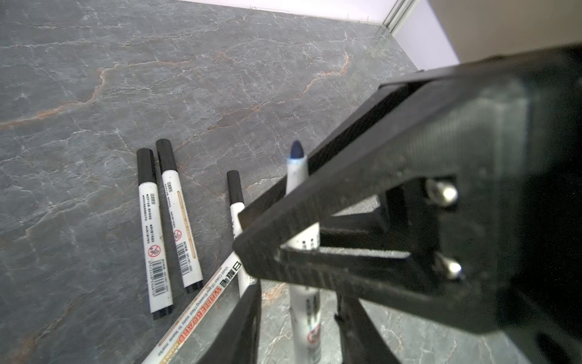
Does the ray from the fingers go within 4 cm of the white pen seen at [188, 261]? Yes or no?
No
To get my fingers lined up with the black cap seen at [162, 144], which way and how far do I move sideways?
Looks like 12.8 cm to the left.
Vertical misalignment, gripper frame, to the black cap seen at [162, 144]: how much and which way?
Go 2.5 cm up.
How much further along its pointing direction must the tool tip go to reach the level of the black cap seen at [162, 144]?
Roughly 13.4 cm.
